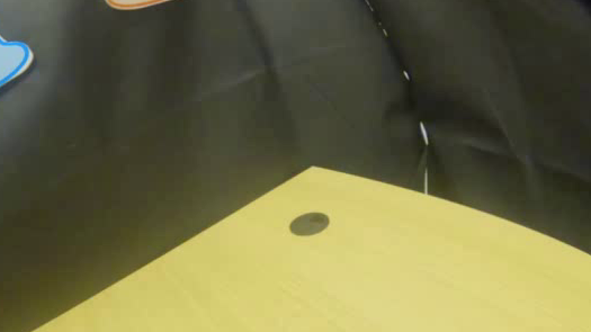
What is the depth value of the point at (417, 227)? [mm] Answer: 408
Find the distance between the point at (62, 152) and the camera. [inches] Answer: 16.2
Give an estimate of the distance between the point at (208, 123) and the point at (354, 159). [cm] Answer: 26.0
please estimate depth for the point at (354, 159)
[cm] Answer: 65.9
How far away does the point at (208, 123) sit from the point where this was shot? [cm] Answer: 53.7
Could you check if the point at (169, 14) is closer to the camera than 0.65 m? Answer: Yes
